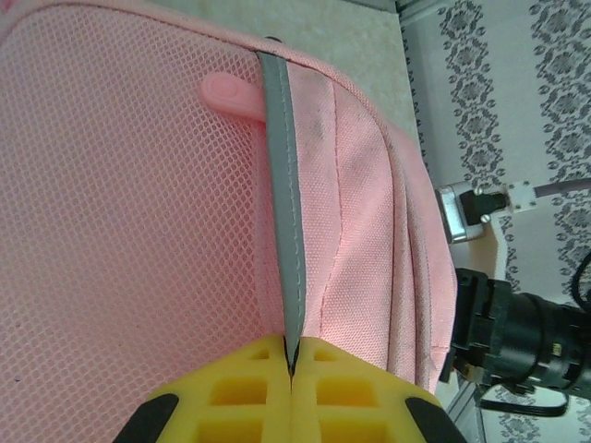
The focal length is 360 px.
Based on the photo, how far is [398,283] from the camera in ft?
0.442

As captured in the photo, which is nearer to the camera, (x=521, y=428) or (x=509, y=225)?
(x=509, y=225)

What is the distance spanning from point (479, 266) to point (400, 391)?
21.3 centimetres

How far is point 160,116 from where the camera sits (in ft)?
0.412

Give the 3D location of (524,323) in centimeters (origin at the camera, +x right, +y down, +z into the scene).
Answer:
(14.5, 6.1, 22.1)

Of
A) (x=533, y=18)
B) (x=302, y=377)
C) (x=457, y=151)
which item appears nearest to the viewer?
(x=302, y=377)

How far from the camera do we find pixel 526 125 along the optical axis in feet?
1.932

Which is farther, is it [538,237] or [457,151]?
[457,151]

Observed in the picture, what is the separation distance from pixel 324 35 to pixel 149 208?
444mm

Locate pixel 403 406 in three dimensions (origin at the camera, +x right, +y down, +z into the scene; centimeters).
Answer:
(1.9, 3.1, 6.1)

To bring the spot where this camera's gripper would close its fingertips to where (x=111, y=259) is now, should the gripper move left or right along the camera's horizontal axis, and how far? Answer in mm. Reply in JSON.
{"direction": "left", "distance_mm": 59}

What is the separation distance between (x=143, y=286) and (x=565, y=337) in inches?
9.64

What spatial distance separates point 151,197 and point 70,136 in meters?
0.035

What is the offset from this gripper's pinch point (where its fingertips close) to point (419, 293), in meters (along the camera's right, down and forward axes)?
(0.050, -0.008, 0.046)

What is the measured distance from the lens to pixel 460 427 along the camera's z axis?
697 mm

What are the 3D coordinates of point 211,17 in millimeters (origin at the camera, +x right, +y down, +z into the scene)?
(-78, -209, 363)

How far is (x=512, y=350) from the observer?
0.716 ft

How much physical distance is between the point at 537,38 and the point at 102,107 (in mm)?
664

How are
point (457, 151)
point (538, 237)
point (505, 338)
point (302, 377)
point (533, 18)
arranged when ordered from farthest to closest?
point (457, 151), point (538, 237), point (533, 18), point (505, 338), point (302, 377)

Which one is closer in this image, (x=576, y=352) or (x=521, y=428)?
(x=576, y=352)

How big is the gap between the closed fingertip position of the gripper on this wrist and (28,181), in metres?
0.103

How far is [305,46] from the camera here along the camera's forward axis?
1.488 feet

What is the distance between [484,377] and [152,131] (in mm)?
213

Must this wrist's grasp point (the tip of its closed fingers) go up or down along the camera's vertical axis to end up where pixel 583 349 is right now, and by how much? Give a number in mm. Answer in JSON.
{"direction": "down", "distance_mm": 41}

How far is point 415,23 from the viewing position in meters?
0.671

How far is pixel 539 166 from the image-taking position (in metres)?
0.590

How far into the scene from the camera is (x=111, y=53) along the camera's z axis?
0.412 feet
